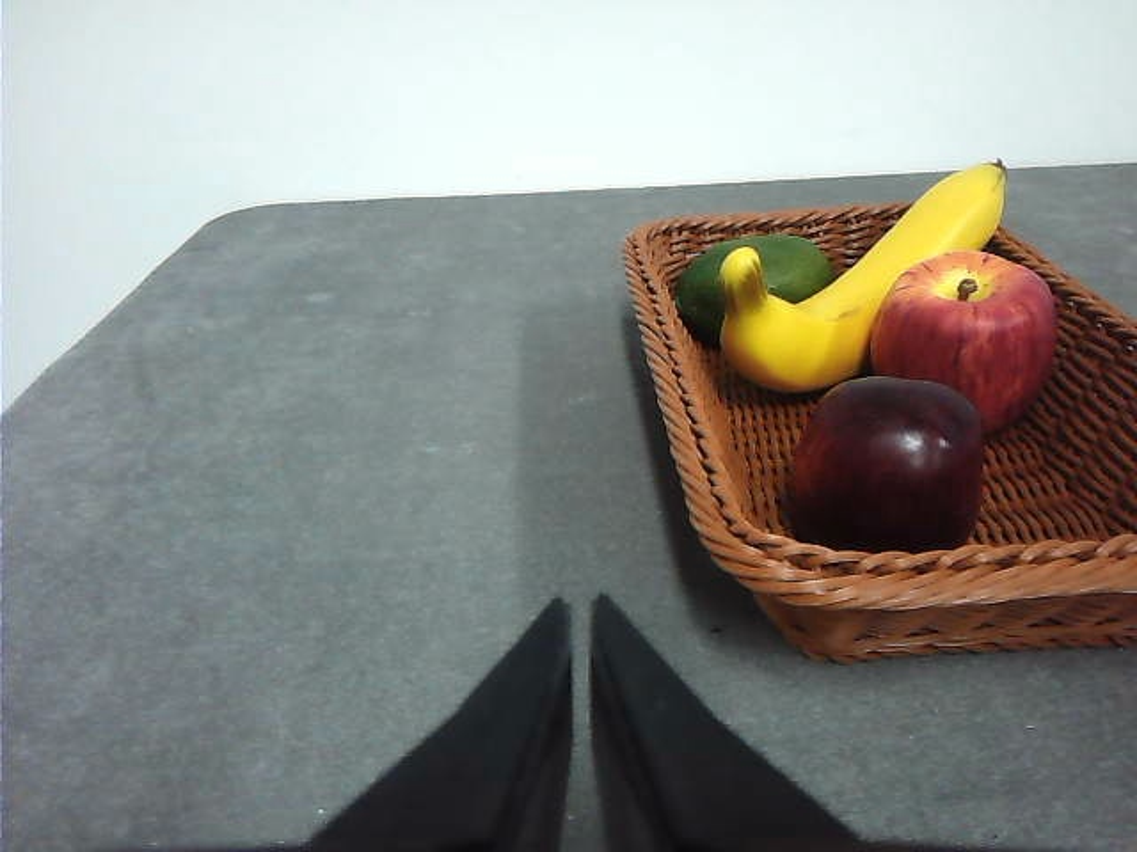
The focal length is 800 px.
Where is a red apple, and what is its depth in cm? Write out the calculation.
Position in the image: (967, 331)
Edges: (894, 289), (1048, 373)
Apparent span = √((1048 − 894)² + (373 − 289)²) = 175 px
Real span ≈ 6.7 cm
Depth = focal length × real span / apparent span = 800 × 6.7 / 175 = 30.6 cm
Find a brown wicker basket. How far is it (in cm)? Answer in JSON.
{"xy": [834, 595], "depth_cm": 20.8}
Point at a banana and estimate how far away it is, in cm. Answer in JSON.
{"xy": [850, 293], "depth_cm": 37.0}
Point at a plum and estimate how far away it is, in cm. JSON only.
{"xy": [887, 464], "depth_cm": 25.5}
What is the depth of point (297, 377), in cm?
43.5
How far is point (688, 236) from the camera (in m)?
0.44
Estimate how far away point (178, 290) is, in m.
0.55
